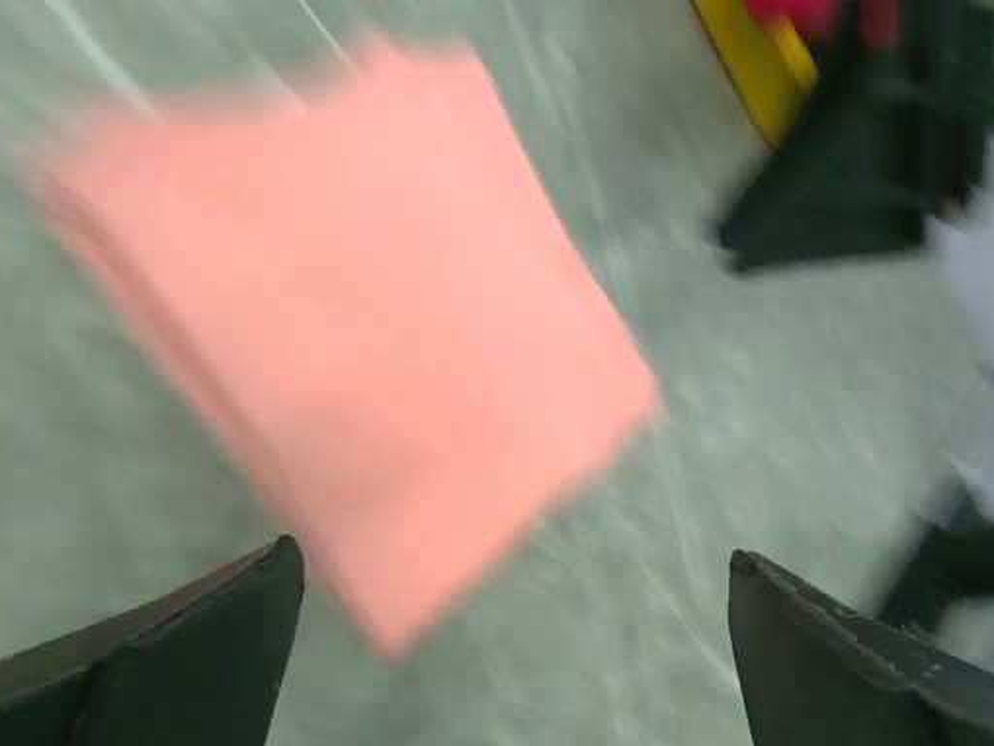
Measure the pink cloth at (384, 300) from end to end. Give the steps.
Real span ≈ 24.6 cm
Opposite edges: (230, 97), (543, 509)
Span in pixels = √((543 - 230)² + (509 - 97)²) = 517 px
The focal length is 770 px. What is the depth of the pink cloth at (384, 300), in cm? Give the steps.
Distance from the camera = focal length · real span / span in pixels = 770 · 24.6 / 517 = 36.6 cm
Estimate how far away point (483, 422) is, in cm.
37.9
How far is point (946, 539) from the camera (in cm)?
62.3
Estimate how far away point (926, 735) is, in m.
0.073
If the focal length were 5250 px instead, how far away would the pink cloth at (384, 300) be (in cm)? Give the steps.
Distance from the camera = focal length · real span / span in pixels = 5250 · 24.6 / 517 = 249.8 cm
